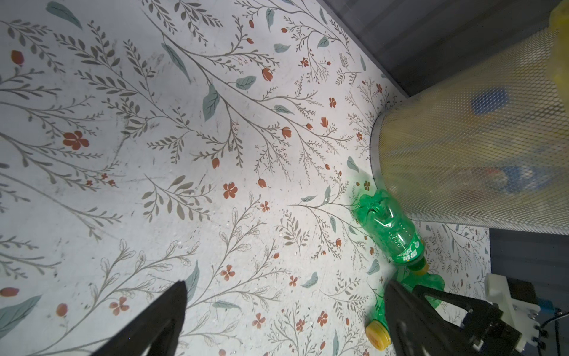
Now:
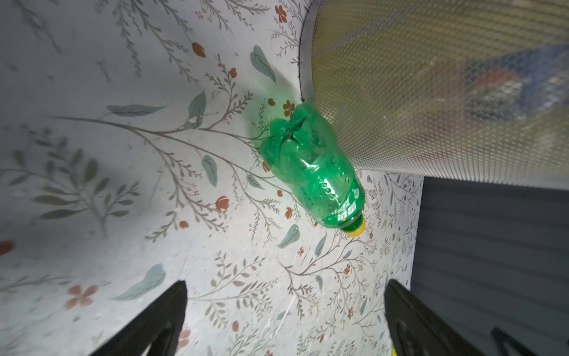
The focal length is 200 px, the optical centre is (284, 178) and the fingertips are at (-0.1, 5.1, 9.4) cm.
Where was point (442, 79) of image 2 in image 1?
[462, 174]
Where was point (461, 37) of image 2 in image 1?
[468, 156]
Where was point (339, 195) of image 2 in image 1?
[404, 244]
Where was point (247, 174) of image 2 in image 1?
[348, 226]
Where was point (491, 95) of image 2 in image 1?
[492, 182]
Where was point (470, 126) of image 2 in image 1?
[485, 197]
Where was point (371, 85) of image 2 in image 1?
[420, 174]
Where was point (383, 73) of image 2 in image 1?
[426, 169]
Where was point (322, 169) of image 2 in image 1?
[392, 228]
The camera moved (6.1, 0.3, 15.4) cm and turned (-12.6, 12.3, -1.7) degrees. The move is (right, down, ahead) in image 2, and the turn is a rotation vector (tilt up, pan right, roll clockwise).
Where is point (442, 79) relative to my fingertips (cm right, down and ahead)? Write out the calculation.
Same point in image 1: (462, 174)
Lens distortion: small, but non-square pixels can throw off triangulation
Estimated depth ≈ 12.8 cm
Right of the camera ≈ 10.1 cm
Down from the camera ≈ -5.9 cm
Offset = (right, down, depth) − fingertips = (10.1, -5.9, 12.8) − (-0.1, 5.1, 9.4) = (10.2, -11.0, 3.4) cm
Between the fingers? no
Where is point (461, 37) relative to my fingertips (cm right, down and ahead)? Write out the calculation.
Same point in image 1: (468, 156)
Lens distortion: small
Corrected for the turn = (468, 156) rotated by (12.6, -12.3, 1.7) degrees = (408, 121)
Parallax in y = 121 − 37 = 84 px
Pixels from centre = 121 − 178 = -57 px
Depth = (focal length × move down − pixels from centre × move ahead) ÷ parallax = (200 × 0.3 − (-57) × 15.4) ÷ 84 = (60 − (-877.8)) ÷ 84 = 937.8 ÷ 84 = 11.2 cm
Right of the camera ≈ 10.0 cm
Down from the camera ≈ -7.4 cm
Offset = (right, down, depth) − fingertips = (10.0, -7.4, 11.2) − (-0.1, 5.1, 9.4) = (10.1, -12.5, 1.8) cm
Between the fingers? no
